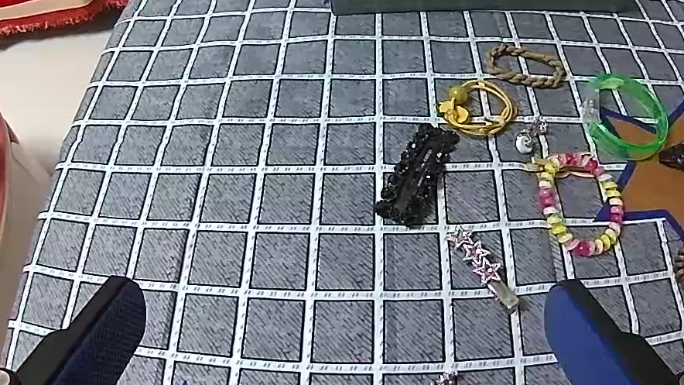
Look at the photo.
Input: For the longest reach from an image edge to the star clip near (x=484, y=267), should the arm enter from the left or right edge?
Output: left
Input: If this photo were turned upside down, which would then appear lower in it: the star clip near (x=484, y=267) or the black clip near (x=416, y=173)?
Output: the black clip
